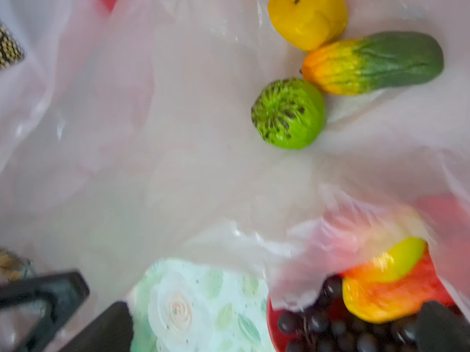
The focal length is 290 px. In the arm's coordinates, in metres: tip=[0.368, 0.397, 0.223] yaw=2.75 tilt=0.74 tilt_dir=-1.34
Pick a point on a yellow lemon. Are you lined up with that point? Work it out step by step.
Yellow lemon: at (307, 5)
Where the gripper would land if it went straight down: (363, 243)
Offset right in the image ≈ -0.049 m
Offset up in the image ≈ 0.193 m
Image right, in the arm's axes = (cos(yaw), sin(yaw)) = (cos(2.75), sin(2.75)) = (-0.924, 0.382)
Image up, in the arm's axes = (-sin(yaw), cos(yaw)) = (-0.382, -0.924)
Move = offset right × image right + offset up × image up = -0.049 × (-0.924, 0.382) + 0.193 × (-0.382, -0.924) = (-0.028, -0.197) m
New position = tip + move = (0.368, 0.397) + (-0.028, -0.197) = (0.340, 0.200) m
Distance to move = √((-0.028)² + (-0.197)²) = 0.199 m
Lined up (within 0.02 m)? 0.199 ≥ 0.02, so no
